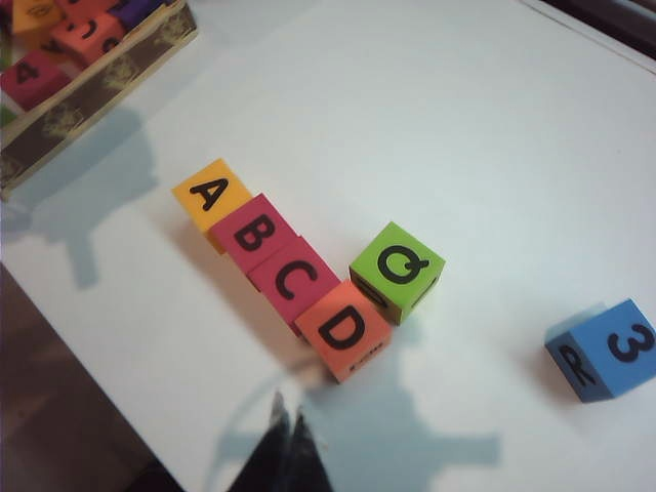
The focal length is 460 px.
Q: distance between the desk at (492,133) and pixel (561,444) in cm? Around 26.7 centimetres.
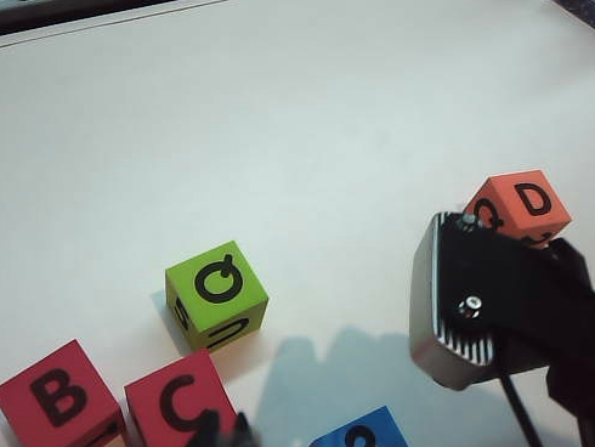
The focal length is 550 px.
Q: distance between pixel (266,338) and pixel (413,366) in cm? Around 10.9 centimetres.
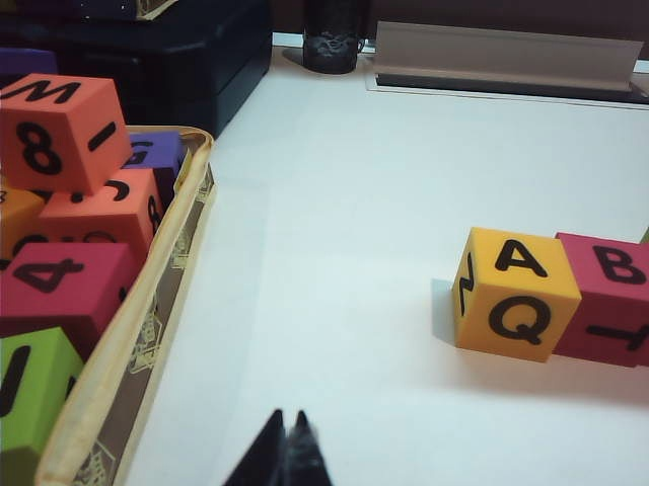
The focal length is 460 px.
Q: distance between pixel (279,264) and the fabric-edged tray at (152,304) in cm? Around 10.2 centimetres.
